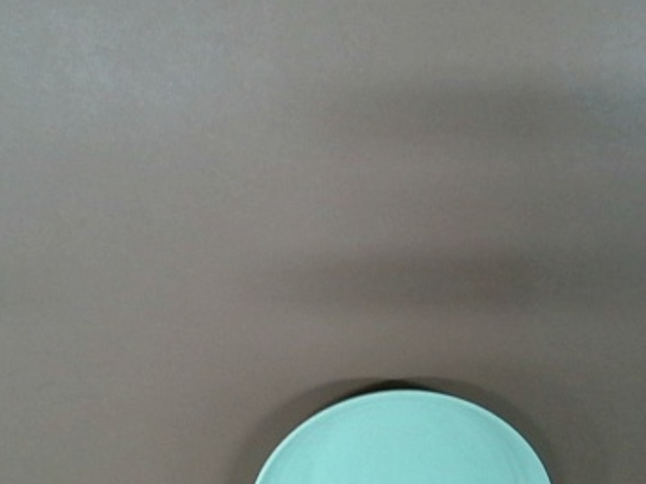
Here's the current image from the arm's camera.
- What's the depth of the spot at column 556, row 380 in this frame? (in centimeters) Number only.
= 44.5
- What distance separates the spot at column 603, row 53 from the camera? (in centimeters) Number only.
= 40.1
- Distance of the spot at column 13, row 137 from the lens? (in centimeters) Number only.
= 41.3
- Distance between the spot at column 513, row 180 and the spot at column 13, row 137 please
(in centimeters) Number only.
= 29.7
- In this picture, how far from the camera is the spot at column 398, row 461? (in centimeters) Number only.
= 45.6
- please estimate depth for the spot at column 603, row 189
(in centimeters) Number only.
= 41.8
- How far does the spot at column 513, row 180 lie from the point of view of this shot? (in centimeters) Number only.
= 41.7
